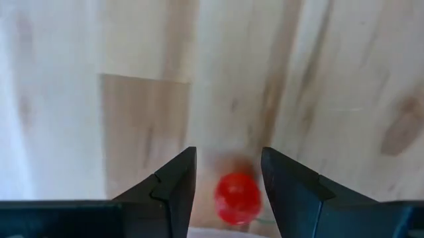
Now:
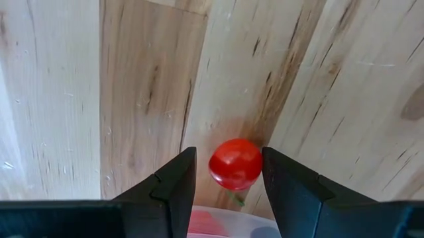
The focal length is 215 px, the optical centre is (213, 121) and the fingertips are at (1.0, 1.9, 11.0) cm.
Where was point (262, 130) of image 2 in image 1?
[255, 164]
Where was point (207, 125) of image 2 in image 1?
[202, 165]
